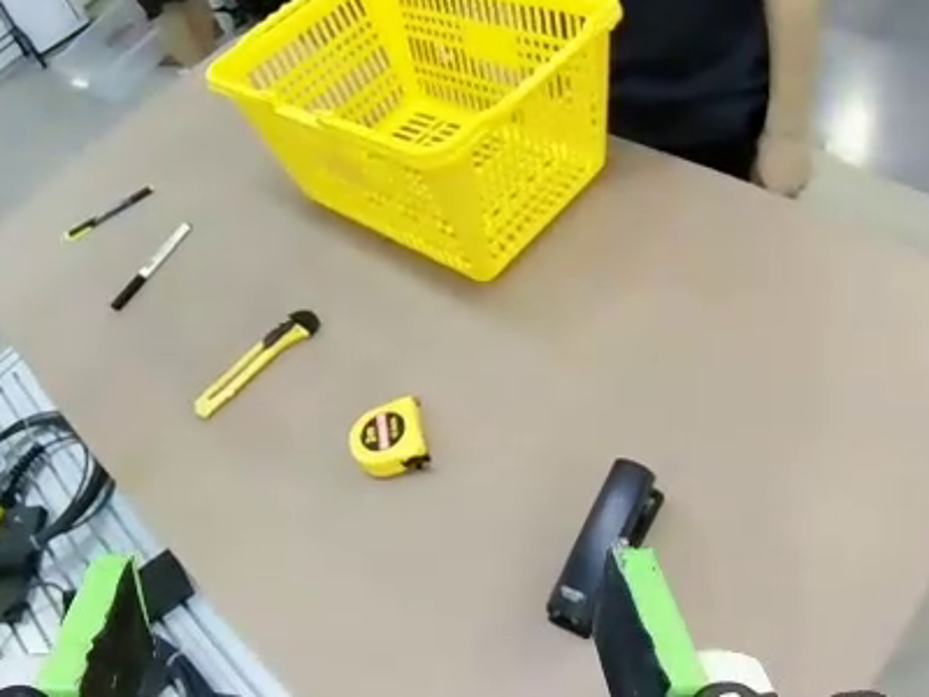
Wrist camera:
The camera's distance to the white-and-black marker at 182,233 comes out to 39 inches.
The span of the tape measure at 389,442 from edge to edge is 2 inches.
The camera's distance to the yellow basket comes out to 38 inches.
